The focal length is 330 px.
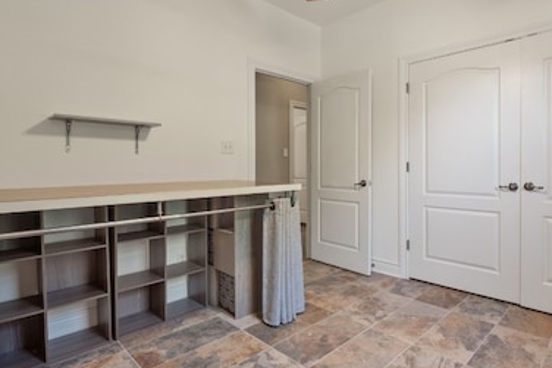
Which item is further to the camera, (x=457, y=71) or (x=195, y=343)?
(x=457, y=71)

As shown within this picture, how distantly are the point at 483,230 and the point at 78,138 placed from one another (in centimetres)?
304

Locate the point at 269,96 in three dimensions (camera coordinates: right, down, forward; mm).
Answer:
(-51, -1325, 4916)

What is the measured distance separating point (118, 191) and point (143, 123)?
74 cm

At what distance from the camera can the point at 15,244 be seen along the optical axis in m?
2.12

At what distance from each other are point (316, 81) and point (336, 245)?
183cm

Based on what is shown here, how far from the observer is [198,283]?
278cm

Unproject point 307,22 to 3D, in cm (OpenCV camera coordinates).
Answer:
(38, -180, 358)

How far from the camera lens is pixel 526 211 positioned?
2.29 m

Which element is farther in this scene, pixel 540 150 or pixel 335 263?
pixel 335 263

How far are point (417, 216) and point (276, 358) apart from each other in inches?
70.4

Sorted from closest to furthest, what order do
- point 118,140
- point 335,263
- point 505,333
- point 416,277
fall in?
point 505,333, point 118,140, point 416,277, point 335,263

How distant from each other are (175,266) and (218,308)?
1.52 ft

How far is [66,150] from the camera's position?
2269 millimetres

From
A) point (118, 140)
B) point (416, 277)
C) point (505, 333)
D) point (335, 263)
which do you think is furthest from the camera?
point (335, 263)

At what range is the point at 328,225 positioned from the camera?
3.64m

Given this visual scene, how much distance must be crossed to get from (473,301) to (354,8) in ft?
9.65

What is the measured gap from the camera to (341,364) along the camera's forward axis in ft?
6.03

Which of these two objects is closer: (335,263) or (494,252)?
(494,252)

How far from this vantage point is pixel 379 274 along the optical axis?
127 inches

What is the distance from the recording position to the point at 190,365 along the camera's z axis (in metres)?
1.93

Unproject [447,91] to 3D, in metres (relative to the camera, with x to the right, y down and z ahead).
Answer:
(1.49, -0.80, 2.65)

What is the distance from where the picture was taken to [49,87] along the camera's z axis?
2199mm
